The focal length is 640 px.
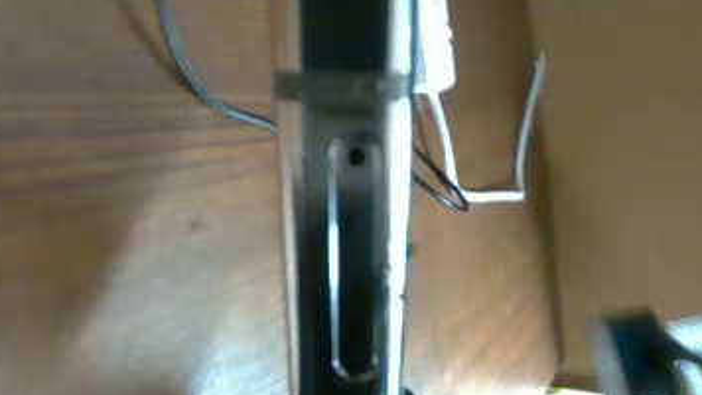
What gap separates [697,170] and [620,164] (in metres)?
0.090

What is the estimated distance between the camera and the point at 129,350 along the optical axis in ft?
0.925

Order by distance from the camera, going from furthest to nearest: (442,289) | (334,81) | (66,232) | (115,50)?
(442,289), (115,50), (66,232), (334,81)

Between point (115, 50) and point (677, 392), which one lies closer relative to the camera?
point (677, 392)

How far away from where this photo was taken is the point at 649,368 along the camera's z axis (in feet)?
0.879

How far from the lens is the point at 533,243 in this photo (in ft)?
2.616

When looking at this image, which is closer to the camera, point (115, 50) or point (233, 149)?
point (115, 50)

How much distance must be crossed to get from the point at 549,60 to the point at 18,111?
73.1cm

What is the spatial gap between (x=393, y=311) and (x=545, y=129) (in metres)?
0.852

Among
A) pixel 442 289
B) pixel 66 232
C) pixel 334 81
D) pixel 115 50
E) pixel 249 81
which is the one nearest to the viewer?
pixel 334 81

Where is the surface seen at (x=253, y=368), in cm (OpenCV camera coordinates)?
(-5.3, 9.2, 34.9)

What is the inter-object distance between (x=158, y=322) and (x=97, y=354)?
0.110ft

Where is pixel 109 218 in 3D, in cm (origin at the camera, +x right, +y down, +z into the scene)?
(-10.4, 0.9, 27.8)

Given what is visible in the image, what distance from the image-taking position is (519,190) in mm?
750

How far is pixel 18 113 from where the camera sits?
0.245m

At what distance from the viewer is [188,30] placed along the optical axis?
32.2 cm

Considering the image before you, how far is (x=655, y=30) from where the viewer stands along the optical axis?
0.767 meters

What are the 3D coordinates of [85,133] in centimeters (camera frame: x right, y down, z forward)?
(-11.1, -2.7, 26.9)

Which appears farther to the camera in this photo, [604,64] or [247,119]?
[604,64]

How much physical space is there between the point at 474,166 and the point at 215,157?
14.18 inches

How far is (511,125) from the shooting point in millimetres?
748

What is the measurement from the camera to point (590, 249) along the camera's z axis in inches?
33.81

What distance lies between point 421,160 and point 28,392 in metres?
0.361
